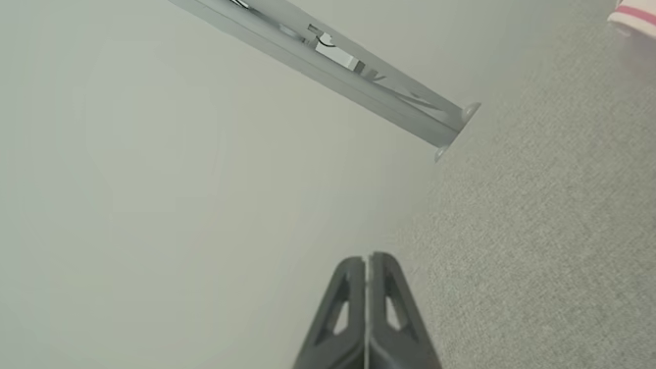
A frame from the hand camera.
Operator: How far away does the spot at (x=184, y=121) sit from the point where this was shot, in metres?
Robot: About 0.753 metres from the camera.
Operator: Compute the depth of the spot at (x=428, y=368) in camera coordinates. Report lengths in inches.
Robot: Approximately 2.8 inches.
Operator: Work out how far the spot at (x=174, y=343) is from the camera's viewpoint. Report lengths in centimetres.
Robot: Somewhere near 95.4 centimetres.
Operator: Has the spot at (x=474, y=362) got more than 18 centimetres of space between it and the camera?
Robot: yes
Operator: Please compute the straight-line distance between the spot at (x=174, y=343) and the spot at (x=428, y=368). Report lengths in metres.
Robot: ~0.982 metres
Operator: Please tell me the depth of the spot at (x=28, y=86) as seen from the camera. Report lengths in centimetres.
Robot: Somewhere near 72.6 centimetres.
